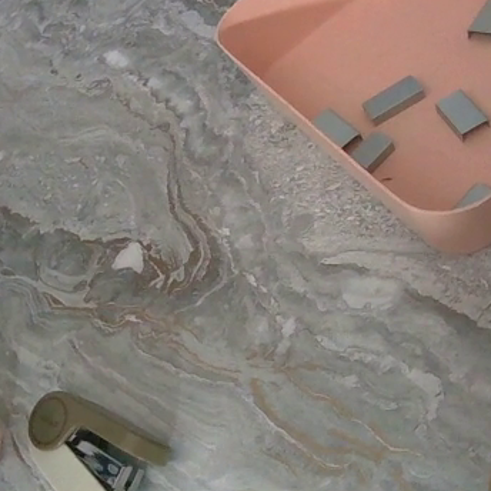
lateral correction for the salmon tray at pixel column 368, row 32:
Right: 8.4 cm
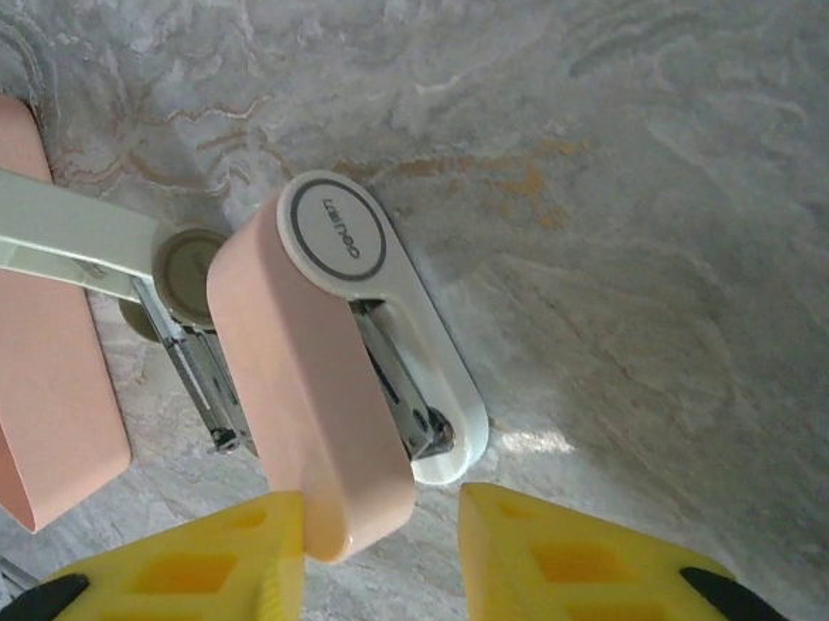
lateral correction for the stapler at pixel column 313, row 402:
Left: 1.1 cm
